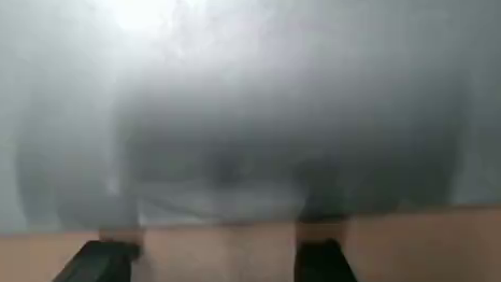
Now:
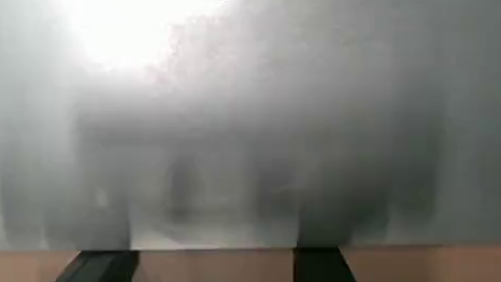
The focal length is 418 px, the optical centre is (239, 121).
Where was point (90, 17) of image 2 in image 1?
out of view
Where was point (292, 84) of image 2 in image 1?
out of view
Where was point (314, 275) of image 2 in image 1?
on the gripper
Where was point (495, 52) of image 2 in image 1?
out of view
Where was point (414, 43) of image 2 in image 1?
out of view
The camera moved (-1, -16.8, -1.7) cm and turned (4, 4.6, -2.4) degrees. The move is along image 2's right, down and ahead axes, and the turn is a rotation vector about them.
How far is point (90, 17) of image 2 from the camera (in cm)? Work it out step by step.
Same point in image 1: out of view, so can't triangulate
Estimated depth ≈ 12.4 cm
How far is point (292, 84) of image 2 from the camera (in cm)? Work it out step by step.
Same point in image 1: out of view, so can't triangulate
Estimated depth ≈ 12.8 cm
